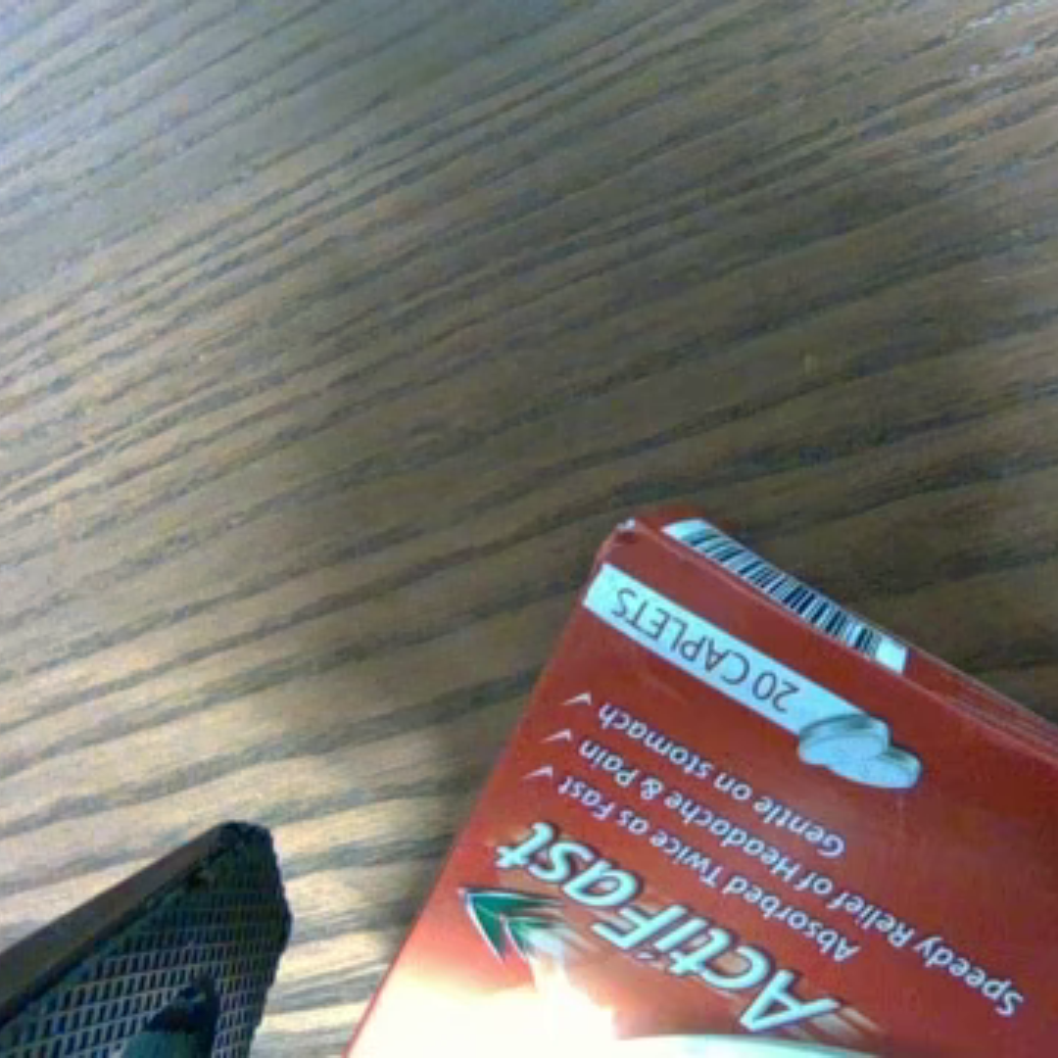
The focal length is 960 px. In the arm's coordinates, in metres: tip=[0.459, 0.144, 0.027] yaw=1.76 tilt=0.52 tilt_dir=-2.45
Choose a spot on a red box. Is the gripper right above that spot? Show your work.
Red box: pixel (780, 847)
Where the gripper would land: (680, 839)
Gap right in the image: about 0.011 m
Gap up in the image: about 0.001 m
Image right, in the arm's axes = (cos(yaw), sin(yaw)) = (cos(1.76), sin(1.76)) = (-0.188, 0.982)
Image up, in the arm's axes = (-sin(yaw), cos(yaw)) = (-0.982, -0.188)
Move = gap right * image right + gap up * image up = 0.011 * (-0.188, 0.982) + 0.001 * (-0.982, -0.188) = (-0.003, 0.011) m
Goal = tip + move = (0.459, 0.144) + (-0.003, 0.011) = (0.456, 0.155) m
Length of the move = sqrt((-0.003)^2 + 0.011^2) = 0.011 m
Lined up (within 0.02 m)? 0.011 < 0.02, so yes
